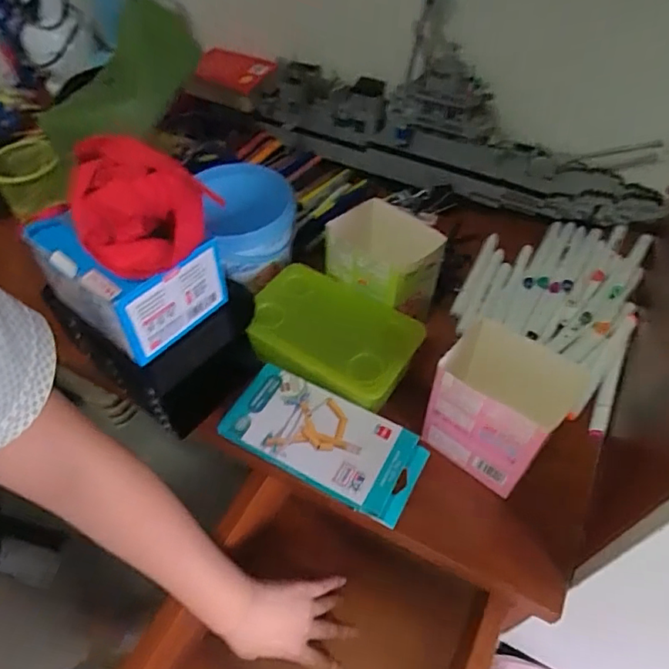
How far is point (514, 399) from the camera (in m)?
0.42
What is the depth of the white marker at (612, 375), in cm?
55.2
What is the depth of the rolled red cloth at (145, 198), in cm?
40.6
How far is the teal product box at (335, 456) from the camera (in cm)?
47.8
